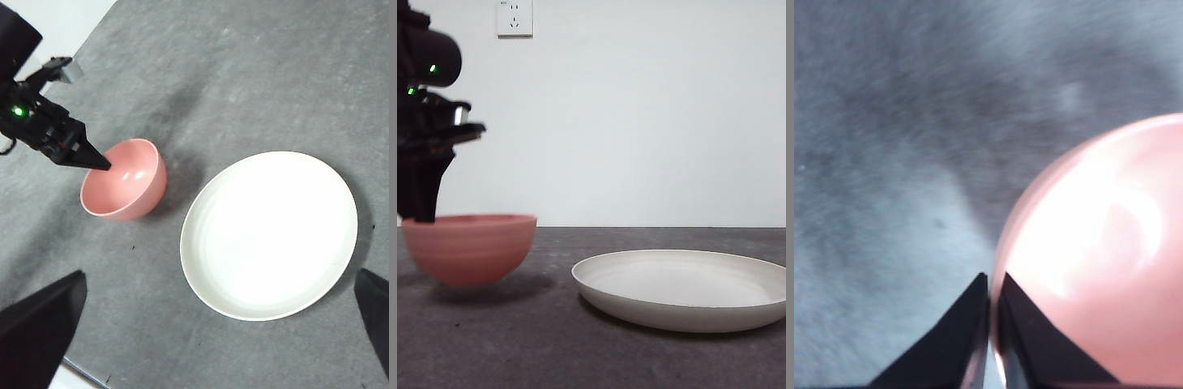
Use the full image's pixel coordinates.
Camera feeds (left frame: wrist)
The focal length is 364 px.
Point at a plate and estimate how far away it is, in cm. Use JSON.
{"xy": [268, 233], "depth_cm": 41.5}
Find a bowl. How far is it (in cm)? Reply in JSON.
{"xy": [125, 182], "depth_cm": 54.2}
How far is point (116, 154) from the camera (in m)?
0.533
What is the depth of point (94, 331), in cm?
45.0
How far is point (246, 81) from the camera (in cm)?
58.3
